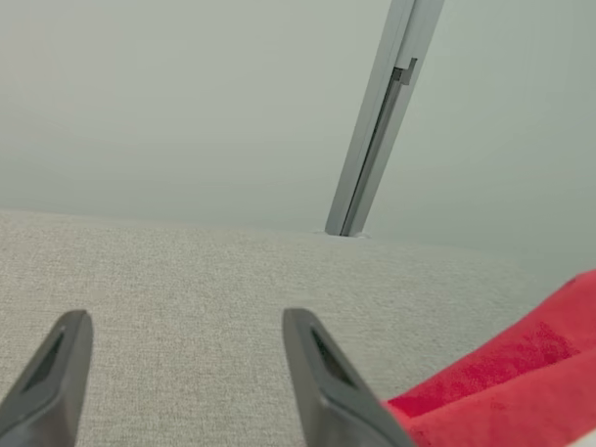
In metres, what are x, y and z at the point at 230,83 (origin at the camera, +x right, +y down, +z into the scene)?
(-0.089, -0.182, 0.641)

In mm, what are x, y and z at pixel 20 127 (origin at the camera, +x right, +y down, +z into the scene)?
(-363, -129, 589)

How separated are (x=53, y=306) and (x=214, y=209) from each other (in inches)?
18.14

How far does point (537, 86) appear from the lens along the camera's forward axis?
0.755 meters

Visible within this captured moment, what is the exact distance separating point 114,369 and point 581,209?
83.7 cm

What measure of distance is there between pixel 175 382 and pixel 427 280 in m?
0.238

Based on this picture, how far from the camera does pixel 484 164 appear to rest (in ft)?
2.616

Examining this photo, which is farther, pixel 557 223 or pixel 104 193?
pixel 557 223

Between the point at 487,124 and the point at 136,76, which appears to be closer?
the point at 136,76

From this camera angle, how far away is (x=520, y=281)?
441 millimetres

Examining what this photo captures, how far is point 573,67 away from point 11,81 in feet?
2.470

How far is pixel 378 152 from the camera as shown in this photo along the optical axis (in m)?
0.753

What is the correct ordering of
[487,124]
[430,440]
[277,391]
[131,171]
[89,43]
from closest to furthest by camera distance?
[430,440]
[277,391]
[89,43]
[131,171]
[487,124]

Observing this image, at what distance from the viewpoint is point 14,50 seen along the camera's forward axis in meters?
0.549

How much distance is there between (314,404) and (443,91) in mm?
710

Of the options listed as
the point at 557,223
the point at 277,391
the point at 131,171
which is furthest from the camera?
the point at 557,223

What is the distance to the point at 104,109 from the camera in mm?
609

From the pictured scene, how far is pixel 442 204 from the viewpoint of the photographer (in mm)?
816

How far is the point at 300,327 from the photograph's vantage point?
0.320 feet

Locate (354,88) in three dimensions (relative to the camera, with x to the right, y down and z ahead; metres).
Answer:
(0.072, -0.180, 0.690)

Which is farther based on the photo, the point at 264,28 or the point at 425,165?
the point at 425,165

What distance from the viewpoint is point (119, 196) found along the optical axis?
66.8 centimetres

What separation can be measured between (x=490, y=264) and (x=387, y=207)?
1.112ft
